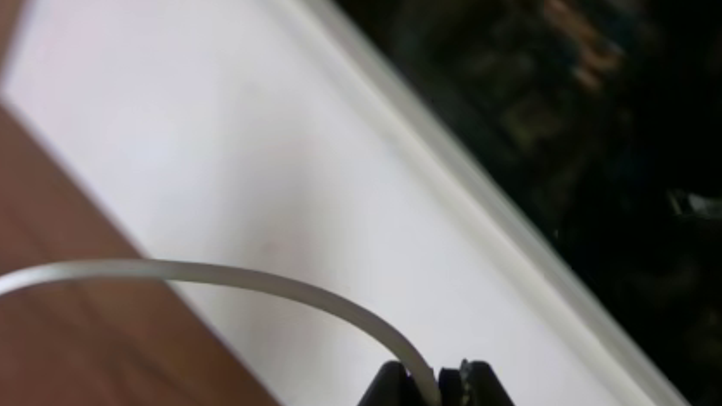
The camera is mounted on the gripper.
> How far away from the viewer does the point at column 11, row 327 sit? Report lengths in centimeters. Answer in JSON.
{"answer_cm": 58.1}
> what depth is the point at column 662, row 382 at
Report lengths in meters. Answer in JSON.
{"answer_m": 0.475}
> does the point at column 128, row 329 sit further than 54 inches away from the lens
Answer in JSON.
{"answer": false}
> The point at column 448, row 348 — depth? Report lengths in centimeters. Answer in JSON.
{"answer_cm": 52.8}
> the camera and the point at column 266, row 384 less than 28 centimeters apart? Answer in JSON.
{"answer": false}
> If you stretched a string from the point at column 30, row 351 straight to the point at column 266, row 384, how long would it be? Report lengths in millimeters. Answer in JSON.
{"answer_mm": 241}
